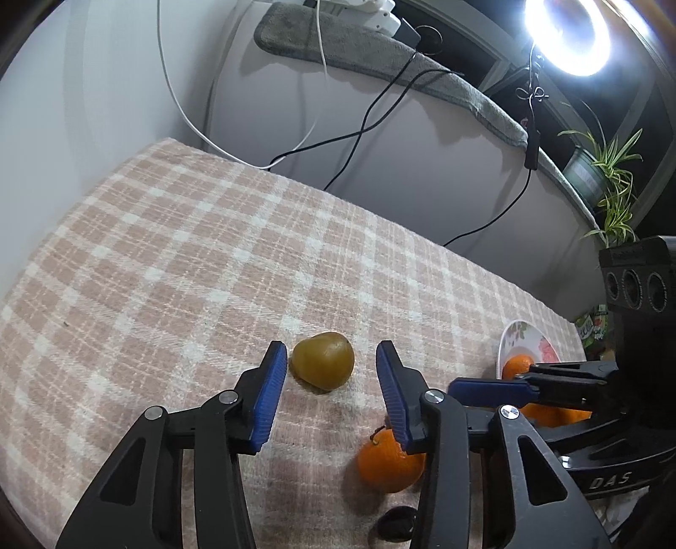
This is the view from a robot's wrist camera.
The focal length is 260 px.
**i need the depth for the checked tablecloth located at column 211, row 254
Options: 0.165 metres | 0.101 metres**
0.165 metres

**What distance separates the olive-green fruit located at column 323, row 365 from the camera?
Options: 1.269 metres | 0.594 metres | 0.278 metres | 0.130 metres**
0.130 metres

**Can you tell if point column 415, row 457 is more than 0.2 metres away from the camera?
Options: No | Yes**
No

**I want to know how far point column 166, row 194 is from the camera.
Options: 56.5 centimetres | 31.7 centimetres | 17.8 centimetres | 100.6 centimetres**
17.8 centimetres

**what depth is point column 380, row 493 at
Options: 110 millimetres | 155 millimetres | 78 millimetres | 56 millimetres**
110 millimetres

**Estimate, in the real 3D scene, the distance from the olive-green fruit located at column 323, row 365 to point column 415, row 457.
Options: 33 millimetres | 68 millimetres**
68 millimetres

